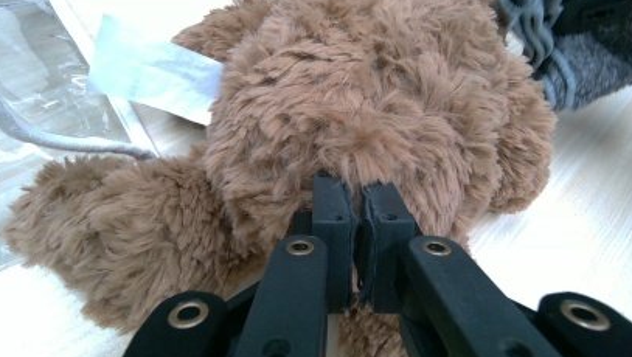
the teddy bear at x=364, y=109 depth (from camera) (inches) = 5
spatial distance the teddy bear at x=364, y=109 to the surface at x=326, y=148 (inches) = 1
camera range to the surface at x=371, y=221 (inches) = 3
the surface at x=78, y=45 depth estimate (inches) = 9
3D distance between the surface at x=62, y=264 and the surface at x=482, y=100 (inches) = 7
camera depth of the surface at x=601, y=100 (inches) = 13
